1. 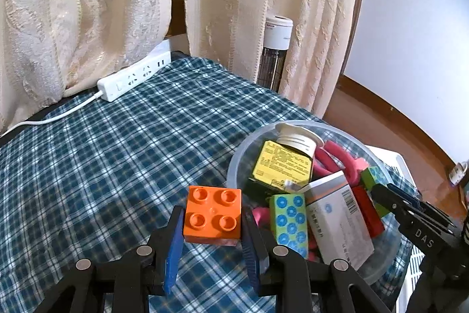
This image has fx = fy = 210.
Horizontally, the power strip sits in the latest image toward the left.
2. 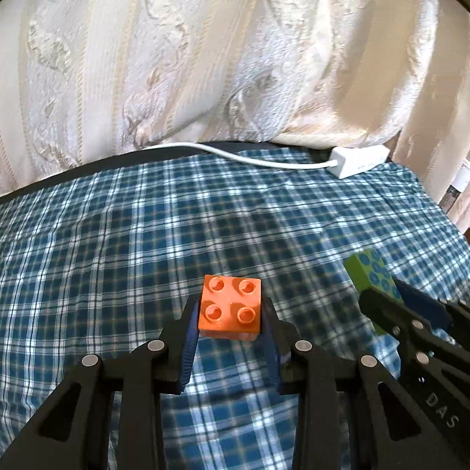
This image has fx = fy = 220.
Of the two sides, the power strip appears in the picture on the right.
